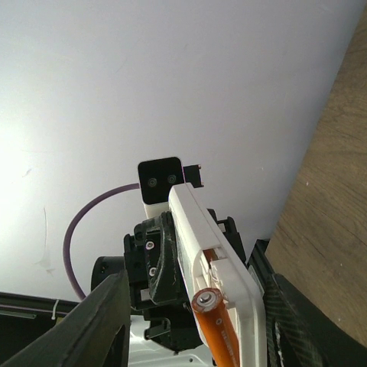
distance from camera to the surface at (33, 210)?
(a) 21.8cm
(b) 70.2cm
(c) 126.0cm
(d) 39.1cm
b
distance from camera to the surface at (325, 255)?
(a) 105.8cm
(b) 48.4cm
b
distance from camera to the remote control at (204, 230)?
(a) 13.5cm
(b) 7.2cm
a
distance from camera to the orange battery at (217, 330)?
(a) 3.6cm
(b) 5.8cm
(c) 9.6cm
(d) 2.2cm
c
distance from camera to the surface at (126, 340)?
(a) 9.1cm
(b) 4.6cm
a
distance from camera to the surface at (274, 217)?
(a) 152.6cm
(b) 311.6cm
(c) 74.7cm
c
